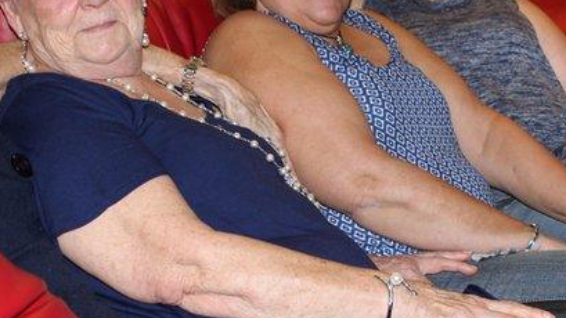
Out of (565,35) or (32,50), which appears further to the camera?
(565,35)

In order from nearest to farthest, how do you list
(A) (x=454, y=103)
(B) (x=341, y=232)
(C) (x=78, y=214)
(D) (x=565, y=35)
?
(C) (x=78, y=214) → (B) (x=341, y=232) → (A) (x=454, y=103) → (D) (x=565, y=35)

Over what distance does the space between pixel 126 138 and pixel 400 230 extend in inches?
21.7

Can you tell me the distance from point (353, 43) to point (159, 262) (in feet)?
2.76

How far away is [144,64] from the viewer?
5.66ft

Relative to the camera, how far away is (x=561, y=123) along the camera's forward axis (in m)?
2.18

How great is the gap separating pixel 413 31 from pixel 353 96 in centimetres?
55

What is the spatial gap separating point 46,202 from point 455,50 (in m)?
1.19

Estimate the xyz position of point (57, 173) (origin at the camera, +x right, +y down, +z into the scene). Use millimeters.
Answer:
(-257, 17, 1293)

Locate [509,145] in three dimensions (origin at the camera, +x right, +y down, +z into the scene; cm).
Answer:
(42, -2, 202)

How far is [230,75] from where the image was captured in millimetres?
1817

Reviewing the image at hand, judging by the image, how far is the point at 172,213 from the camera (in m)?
1.28

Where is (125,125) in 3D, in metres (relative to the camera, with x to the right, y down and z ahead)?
(-0.20, -0.04, 1.42)

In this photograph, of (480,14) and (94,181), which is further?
(480,14)

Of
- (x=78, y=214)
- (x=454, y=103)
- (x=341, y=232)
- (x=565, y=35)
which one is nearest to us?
(x=78, y=214)

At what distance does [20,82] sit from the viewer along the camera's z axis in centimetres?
148

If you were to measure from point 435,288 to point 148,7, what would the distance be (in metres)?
0.89

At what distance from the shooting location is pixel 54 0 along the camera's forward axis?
1581 millimetres

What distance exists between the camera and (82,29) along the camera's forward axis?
1.58m

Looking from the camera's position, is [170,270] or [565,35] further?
[565,35]

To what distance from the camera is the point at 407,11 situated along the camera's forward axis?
2.37 meters

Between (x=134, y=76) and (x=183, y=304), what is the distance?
476 mm

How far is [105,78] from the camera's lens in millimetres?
1629
